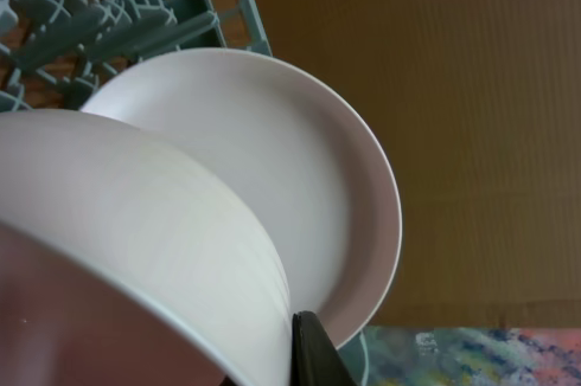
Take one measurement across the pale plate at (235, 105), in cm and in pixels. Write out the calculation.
True size ~ 15.6 cm
Edge pixels: (161, 56), (393, 275)
Size in pixels = sqrt((393 - 161)**2 + (275 - 56)**2) = 319 px
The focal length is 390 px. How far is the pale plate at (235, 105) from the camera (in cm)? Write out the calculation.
Distance from the camera = focal length * true size / size in pixels = 390 * 15.6 / 319 = 19.1 cm
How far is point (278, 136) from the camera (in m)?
0.202
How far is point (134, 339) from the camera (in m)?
0.125
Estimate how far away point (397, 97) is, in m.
0.469
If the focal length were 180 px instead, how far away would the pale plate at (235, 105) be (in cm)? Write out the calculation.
Distance from the camera = focal length * true size / size in pixels = 180 * 15.6 / 319 = 8.8 cm
